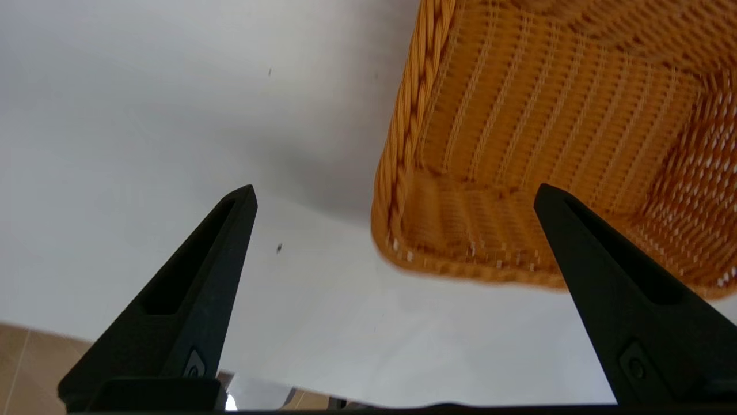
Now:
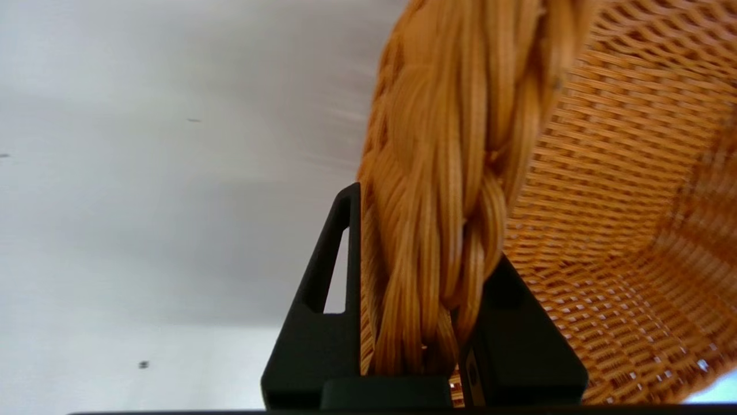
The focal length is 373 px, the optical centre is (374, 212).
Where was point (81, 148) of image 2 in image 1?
[312, 78]
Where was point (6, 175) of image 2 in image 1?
[268, 85]
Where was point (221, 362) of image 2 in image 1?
[328, 264]
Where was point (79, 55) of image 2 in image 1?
[335, 25]
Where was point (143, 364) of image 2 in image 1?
[279, 248]
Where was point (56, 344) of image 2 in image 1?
hidden
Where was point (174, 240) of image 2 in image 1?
[337, 153]
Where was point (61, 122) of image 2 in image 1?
[309, 60]
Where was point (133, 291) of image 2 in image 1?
[298, 184]
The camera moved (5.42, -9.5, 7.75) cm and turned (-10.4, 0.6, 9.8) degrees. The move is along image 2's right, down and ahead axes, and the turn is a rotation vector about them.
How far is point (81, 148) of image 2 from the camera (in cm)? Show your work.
Same point in image 1: (312, 78)
Lens distortion: small
Without the rotation = (312, 78) rotated by (10.4, -0.6, -9.8) degrees = (273, 10)
Parallax in x = 273 - 81 = 192 px
Pixels from centre = 273 - 374 = -101 px
Depth = (focal length × move right - pixels from centre × move ahead) / parallax = (373 × 5.42 - (-101) × 7.75) / 192 = (2021.66 - (-782.75)) / 192 = 2804.41 / 192 = 14.6 cm
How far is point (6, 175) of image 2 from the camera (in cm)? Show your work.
Same point in image 1: (268, 85)
Lens distortion: small
Without the rotation = (268, 85) rotated by (10.4, -0.6, -9.8) degrees = (227, 26)
Parallax in x = 227 - 6 = 221 px
Pixels from centre = 227 - 374 = -147 px
Depth = (focal length × move right - pixels from centre × move ahead) / parallax = (373 × 5.42 - (-147) × 7.75) / 221 = (2021.66 - (-1139.25)) / 221 = 3160.91 / 221 = 14.3 cm
